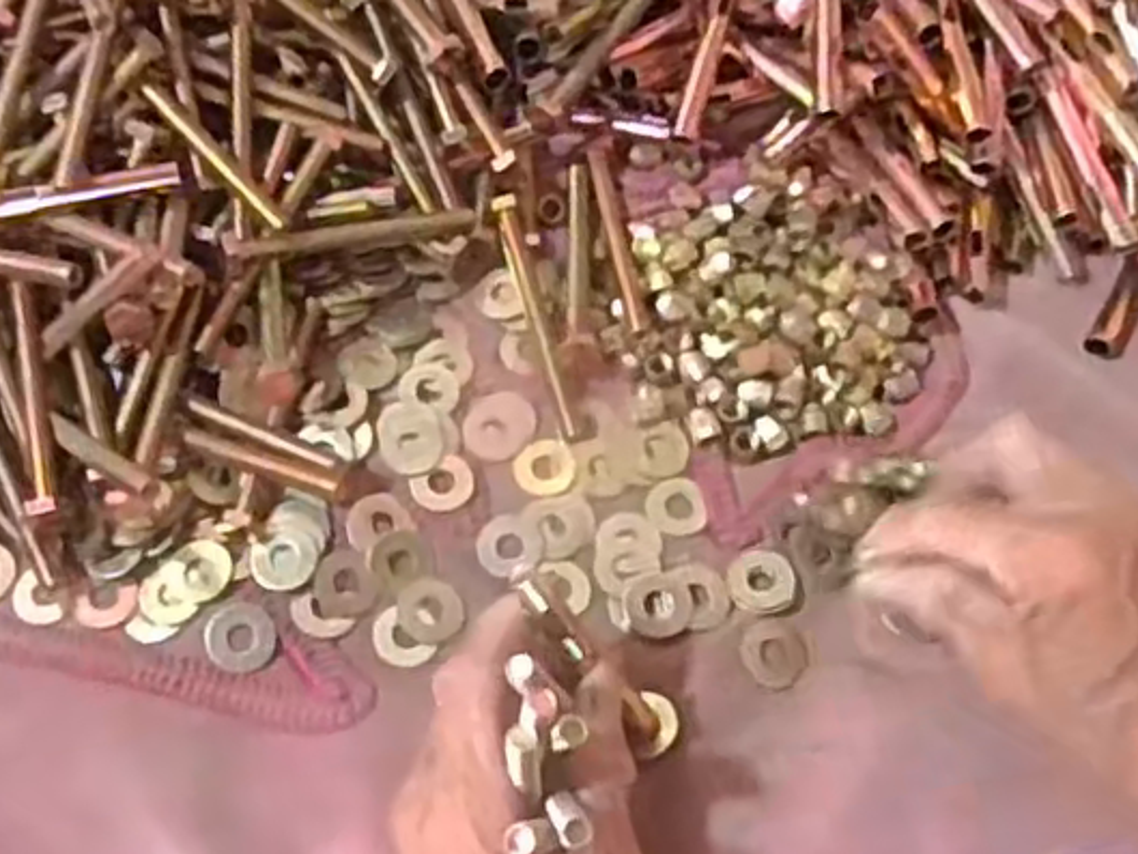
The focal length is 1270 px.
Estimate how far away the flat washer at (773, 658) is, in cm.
46.2
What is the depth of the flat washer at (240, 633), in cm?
46.1
